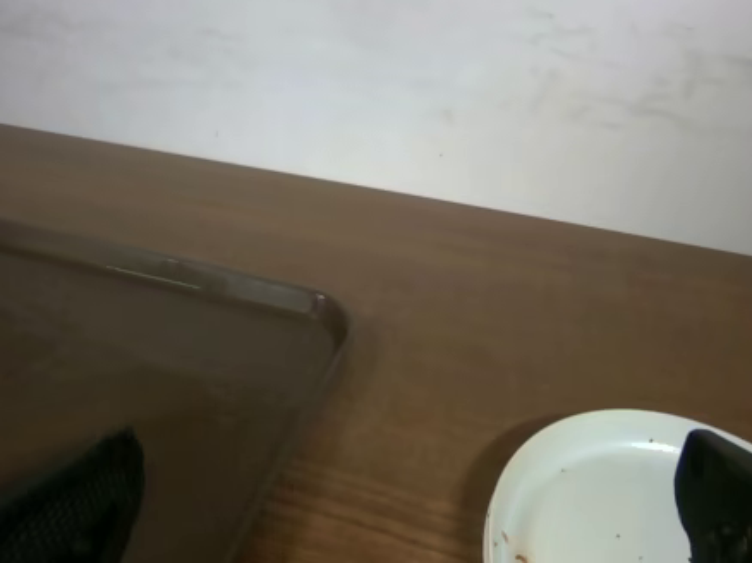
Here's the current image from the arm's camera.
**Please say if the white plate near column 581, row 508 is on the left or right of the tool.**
right

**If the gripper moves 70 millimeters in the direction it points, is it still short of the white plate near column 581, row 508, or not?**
yes

